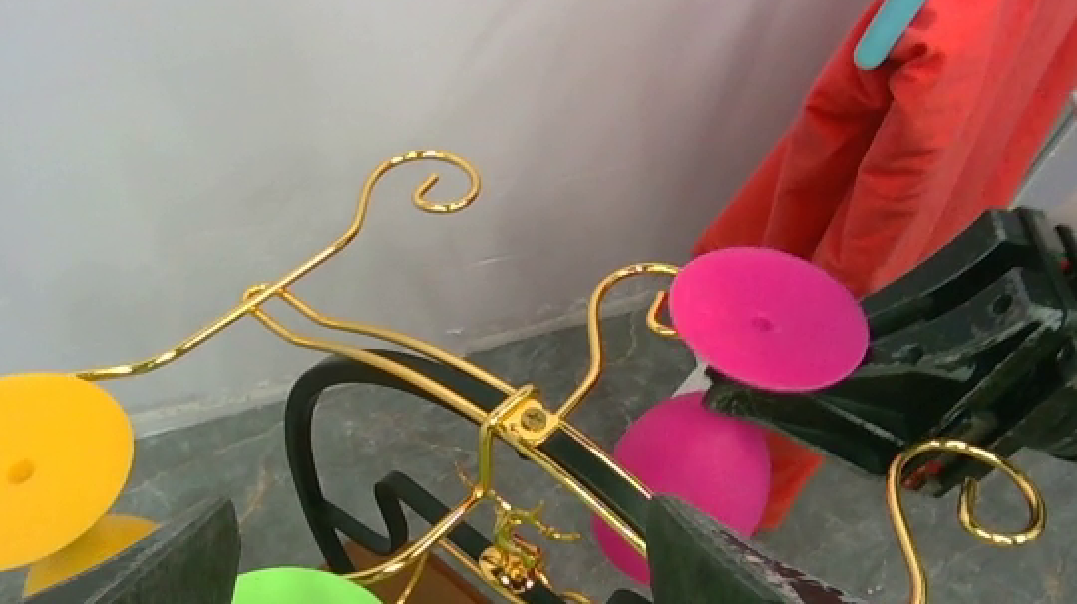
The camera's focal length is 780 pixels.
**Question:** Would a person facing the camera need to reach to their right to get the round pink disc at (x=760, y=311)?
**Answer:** No.

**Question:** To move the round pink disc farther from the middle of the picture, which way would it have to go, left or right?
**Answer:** Right.

